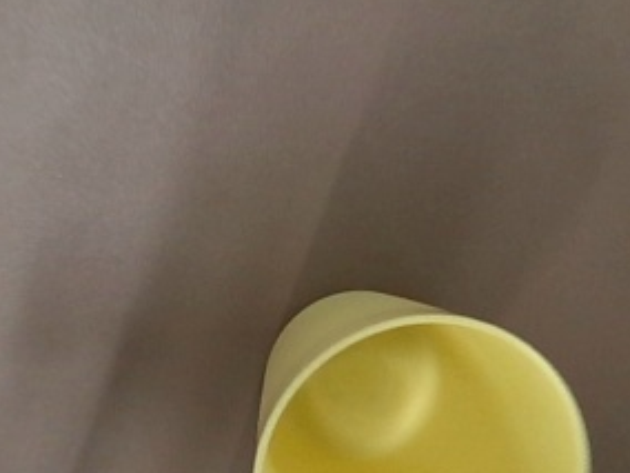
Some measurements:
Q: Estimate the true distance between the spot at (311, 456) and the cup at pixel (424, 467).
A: The distance is about 3.4 centimetres.
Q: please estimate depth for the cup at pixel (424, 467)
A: It's roughly 25.5 centimetres from the lens.
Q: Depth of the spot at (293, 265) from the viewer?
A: Around 26.9 centimetres.
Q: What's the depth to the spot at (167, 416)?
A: 27.0 centimetres.
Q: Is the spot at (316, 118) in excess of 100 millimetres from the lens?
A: yes
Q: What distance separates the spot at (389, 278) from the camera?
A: The spot at (389, 278) sits about 27.4 centimetres away.
